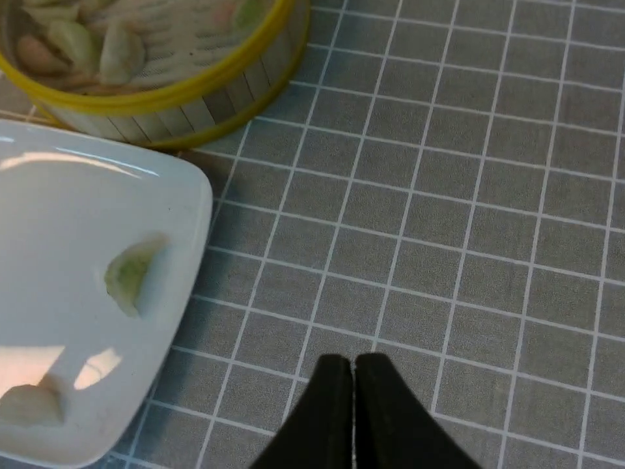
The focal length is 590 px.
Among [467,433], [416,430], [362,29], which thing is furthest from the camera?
[362,29]

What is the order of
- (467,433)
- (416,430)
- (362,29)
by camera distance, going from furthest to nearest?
1. (362,29)
2. (467,433)
3. (416,430)

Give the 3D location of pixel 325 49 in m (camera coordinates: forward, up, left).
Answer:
(0.516, 0.160, -0.012)

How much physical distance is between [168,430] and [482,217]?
0.275 metres

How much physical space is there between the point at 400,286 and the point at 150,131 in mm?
225

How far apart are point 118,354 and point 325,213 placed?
18.6cm

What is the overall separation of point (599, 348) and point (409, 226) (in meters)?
0.156

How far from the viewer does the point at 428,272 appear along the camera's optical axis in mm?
431

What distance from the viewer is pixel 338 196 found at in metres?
0.463

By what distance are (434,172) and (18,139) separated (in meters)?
0.340

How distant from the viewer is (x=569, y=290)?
412mm

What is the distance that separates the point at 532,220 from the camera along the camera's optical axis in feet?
1.427

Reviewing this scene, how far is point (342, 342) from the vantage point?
1.380ft

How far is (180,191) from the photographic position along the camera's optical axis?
18.31 inches

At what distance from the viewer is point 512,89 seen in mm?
478

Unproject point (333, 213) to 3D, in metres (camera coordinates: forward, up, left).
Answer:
(0.458, 0.016, -0.016)

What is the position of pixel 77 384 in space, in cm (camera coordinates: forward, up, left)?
(43.2, -10.8, 16.9)

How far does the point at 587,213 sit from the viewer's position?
431mm

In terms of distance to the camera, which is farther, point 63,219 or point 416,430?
point 63,219

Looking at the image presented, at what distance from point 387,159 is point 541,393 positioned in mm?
207

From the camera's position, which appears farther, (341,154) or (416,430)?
(341,154)

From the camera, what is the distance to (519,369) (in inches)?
15.64

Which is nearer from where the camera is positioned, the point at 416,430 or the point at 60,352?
the point at 416,430
